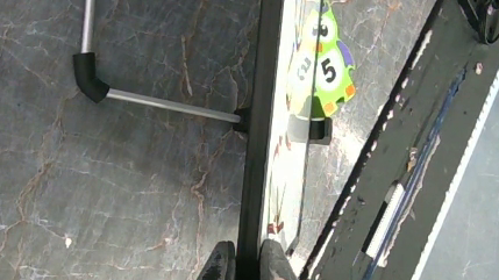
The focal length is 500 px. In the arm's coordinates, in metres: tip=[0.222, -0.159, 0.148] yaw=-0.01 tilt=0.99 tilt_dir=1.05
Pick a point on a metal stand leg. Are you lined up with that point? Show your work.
Metal stand leg: at (155, 104)
Where the gripper would land if lowered straight down: (88, 212)
Error right in the picture ≈ 0.039 m
Error up in the picture ≈ 0.058 m
Picture right, in the arm's axes = (cos(yaw), sin(yaw)) = (cos(-0.01), sin(-0.01)) = (1.000, -0.010)
Picture up, in the arm's axes = (-sin(yaw), cos(yaw)) = (0.010, 1.000)
Move = error right × picture right + error up × picture up = 0.039 × (1.000, -0.010) + 0.058 × (0.010, 1.000) = (0.040, 0.058) m
Goal = tip + move = (0.222, -0.159) + (0.040, 0.058) = (0.262, -0.101) m
Length of the move = √(0.040² + 0.058²) = 0.070 m
Lined up (within 0.02 m)? 0.070 ≥ 0.02, so no
